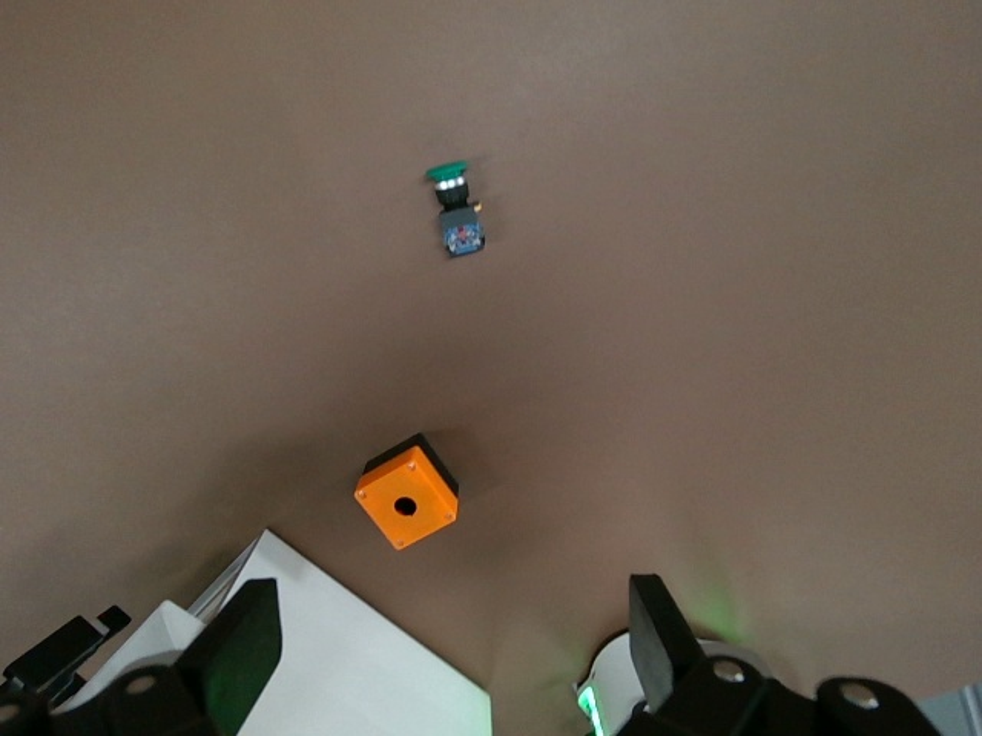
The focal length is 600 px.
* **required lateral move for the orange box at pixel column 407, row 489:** Left.
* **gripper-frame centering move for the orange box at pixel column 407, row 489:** Left by 7.1 centimetres, then down by 10.5 centimetres.
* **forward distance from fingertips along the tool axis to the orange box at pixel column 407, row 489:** 40.9 centimetres.
